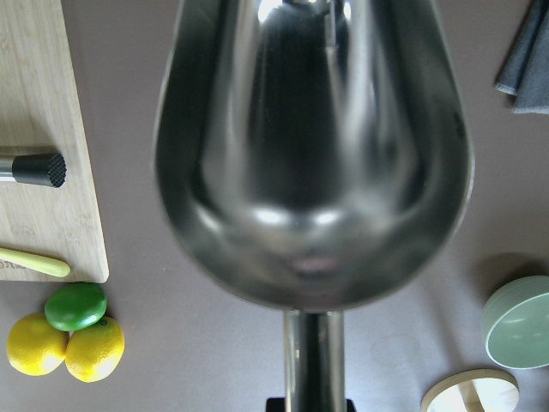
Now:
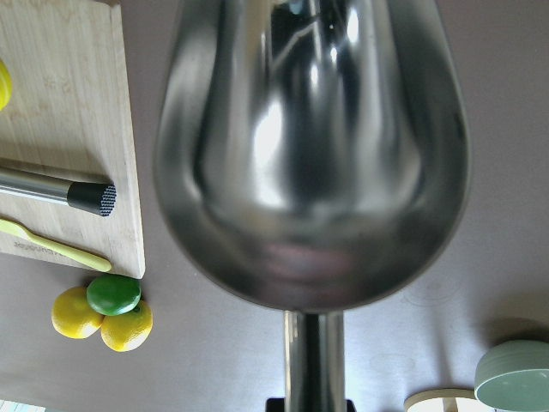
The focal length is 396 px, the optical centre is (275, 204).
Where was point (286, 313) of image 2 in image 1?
on the gripper
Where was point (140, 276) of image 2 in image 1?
[103, 279]
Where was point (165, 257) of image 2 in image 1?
[129, 251]
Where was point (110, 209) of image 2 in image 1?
[60, 178]
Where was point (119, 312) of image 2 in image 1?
[83, 324]
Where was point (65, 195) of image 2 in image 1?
[10, 169]
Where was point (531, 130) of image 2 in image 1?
[453, 20]
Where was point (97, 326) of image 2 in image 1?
[61, 357]
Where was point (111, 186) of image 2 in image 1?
[59, 155]
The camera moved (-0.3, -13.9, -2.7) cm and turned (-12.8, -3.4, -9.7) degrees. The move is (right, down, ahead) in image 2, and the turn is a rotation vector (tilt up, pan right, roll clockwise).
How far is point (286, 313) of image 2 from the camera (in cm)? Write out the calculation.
Same point in image 1: it moves with the camera, so can't triangulate
Depth by eye ≈ 13.1 cm
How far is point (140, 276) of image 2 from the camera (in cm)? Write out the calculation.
Same point in image 1: (103, 279)
Lens distortion: small
Without the rotation = (103, 279) rotated by (12.8, 3.4, 9.7) degrees = (129, 162)
Shift in y = 162 − 276 = -114 px
Pixels from centre = 162 − 204 = -42 px
Depth = (focal length × move down − pixels from centre × move ahead) / shift = (396 × (-13.9) − (-42) × (-2.7)) / (-114) = (-5504.4 − 113.4) / (-114) = -5617.8 / (-114) = 49.3 cm
